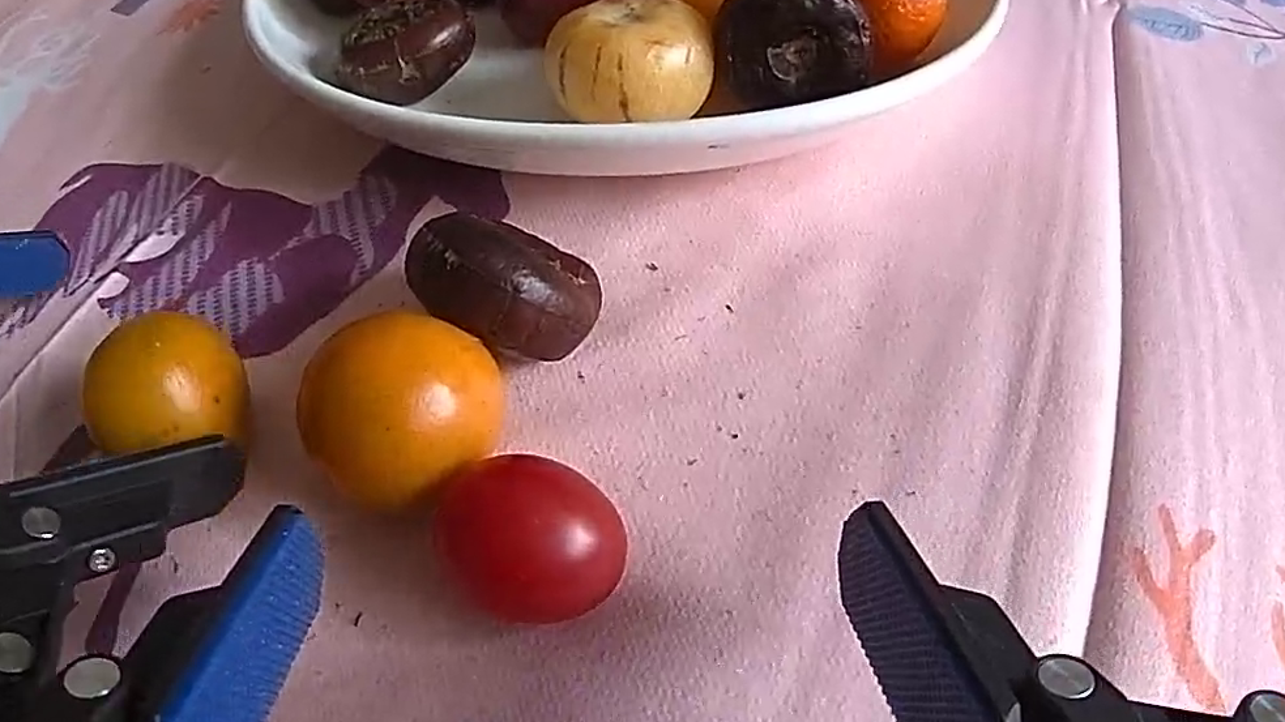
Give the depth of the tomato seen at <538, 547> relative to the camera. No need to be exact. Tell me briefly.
Around 12 centimeters.
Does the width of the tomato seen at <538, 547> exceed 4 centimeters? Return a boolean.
false
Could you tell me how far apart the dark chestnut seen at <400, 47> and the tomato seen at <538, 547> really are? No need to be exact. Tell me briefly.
Approximately 15 centimeters.
